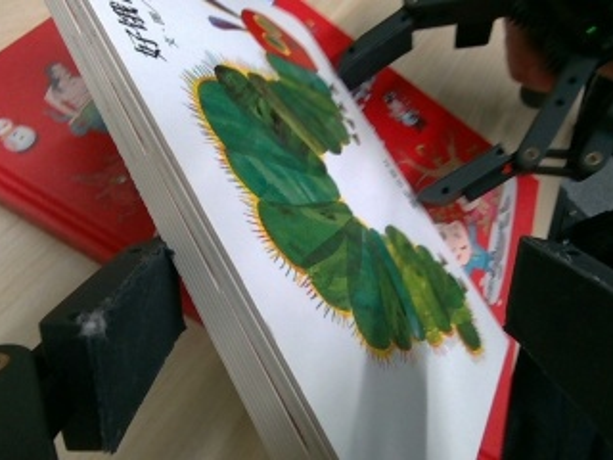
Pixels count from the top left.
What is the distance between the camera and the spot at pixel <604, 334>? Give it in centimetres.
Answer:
approx. 7.1 centimetres
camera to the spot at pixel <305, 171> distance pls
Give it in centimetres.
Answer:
approx. 11.6 centimetres
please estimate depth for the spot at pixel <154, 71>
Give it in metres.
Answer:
approx. 0.089 metres
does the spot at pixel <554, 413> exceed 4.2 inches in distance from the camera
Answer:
yes
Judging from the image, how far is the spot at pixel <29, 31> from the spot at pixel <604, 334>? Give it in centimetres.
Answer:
approx. 20.0 centimetres
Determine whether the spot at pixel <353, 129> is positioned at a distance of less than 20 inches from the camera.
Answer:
yes
